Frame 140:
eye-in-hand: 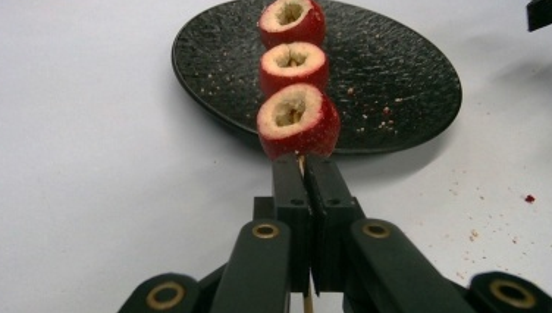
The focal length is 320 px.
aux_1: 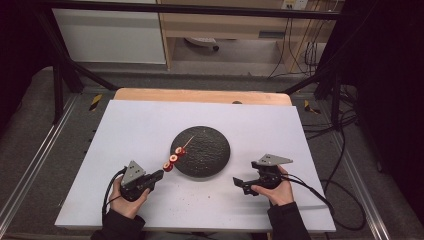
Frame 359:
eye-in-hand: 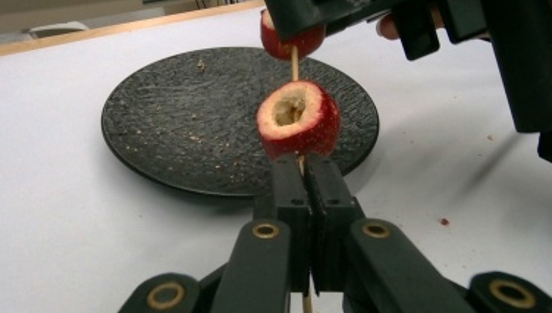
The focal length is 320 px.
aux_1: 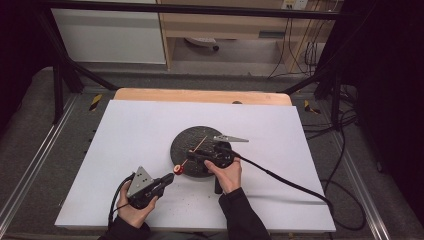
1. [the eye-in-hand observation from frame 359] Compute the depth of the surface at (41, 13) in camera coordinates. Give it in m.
About 1.292 metres from the camera.
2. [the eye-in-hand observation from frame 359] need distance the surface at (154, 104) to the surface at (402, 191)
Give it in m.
Close to 0.198 metres.
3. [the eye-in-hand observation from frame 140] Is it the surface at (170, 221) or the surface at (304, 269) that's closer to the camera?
Looks like the surface at (304, 269).
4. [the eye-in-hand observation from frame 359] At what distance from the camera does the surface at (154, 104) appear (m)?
0.252 metres from the camera.
